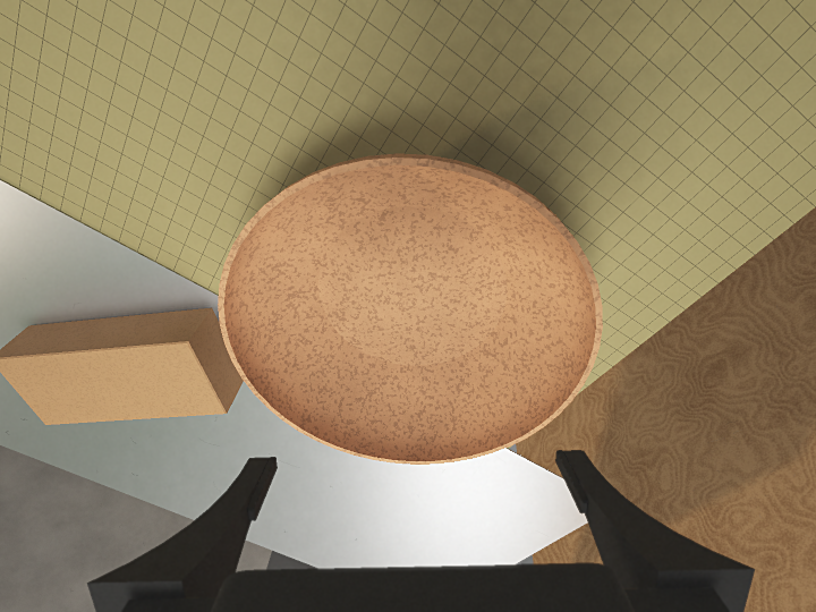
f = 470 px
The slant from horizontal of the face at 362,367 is 33 degrees.
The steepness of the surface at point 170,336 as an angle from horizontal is 90 degrees.
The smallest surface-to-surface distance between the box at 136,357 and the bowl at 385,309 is 3.4 cm.
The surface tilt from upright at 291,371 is 37 degrees.
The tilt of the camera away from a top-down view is 35 degrees.
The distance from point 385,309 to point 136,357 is 14.2 cm.
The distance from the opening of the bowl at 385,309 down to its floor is 4.4 cm.
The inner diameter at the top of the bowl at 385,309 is 17.3 cm.
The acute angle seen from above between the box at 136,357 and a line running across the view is 9 degrees.
